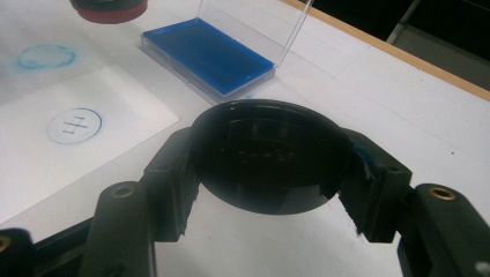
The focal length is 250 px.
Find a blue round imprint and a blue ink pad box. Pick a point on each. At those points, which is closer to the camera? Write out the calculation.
Blue round imprint: pixel (46, 55), depth: about 25.5 cm
Blue ink pad box: pixel (201, 46), depth: about 29.0 cm
Comparison: 25.5 < 29.0
Answer: blue round imprint
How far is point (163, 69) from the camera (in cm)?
27.4
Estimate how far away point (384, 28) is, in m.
1.532
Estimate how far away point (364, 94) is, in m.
0.313
